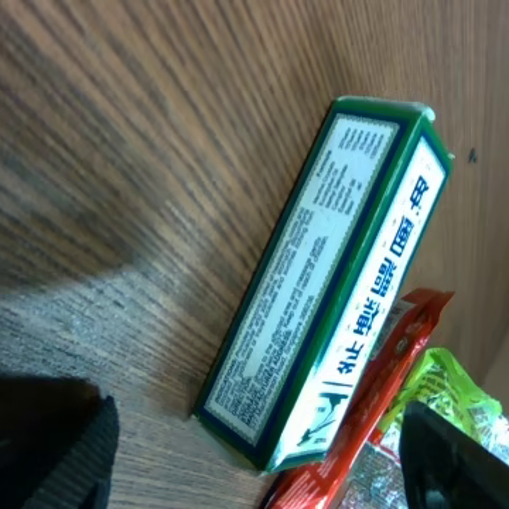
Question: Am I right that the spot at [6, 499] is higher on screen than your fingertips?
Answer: No.

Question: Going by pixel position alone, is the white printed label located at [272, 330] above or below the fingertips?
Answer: Above.

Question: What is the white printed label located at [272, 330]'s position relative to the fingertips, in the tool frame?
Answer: Right by 0.4 cm, up by 0.5 cm, forward by 2.5 cm.

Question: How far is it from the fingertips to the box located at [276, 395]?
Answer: 1.8 cm.

